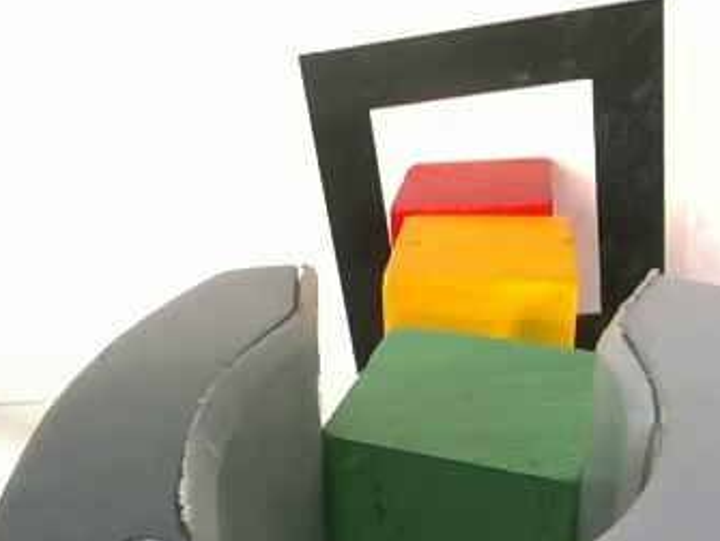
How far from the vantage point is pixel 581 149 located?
243 millimetres

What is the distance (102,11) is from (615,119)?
15.0 cm

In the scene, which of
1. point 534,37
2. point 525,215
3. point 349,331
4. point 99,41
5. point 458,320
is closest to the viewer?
point 458,320

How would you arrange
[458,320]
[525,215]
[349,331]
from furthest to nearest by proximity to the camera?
1. [349,331]
2. [525,215]
3. [458,320]

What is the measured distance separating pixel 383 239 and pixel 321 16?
6.8cm

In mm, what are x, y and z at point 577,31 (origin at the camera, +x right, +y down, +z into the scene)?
(57, -63, 231)

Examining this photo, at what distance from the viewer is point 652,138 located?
0.239 metres

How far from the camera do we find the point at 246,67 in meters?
0.250

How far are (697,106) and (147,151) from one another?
0.160 metres

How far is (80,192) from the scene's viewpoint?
275 mm

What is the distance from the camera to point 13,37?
0.259 meters

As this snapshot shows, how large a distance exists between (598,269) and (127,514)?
0.672 feet

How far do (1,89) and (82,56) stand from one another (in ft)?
0.104

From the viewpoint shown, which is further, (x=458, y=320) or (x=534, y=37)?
(x=534, y=37)

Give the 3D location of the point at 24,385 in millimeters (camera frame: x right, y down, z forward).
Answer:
(-128, 44, 311)

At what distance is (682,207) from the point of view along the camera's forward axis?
0.802 ft

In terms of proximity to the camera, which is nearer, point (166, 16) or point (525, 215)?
point (525, 215)

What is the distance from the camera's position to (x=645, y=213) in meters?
0.247

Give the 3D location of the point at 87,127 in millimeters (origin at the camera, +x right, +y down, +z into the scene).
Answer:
(-86, -45, 266)

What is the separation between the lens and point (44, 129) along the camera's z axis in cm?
26.9

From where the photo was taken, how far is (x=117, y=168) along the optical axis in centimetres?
27.0

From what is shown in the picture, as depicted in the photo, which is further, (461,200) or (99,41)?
(99,41)
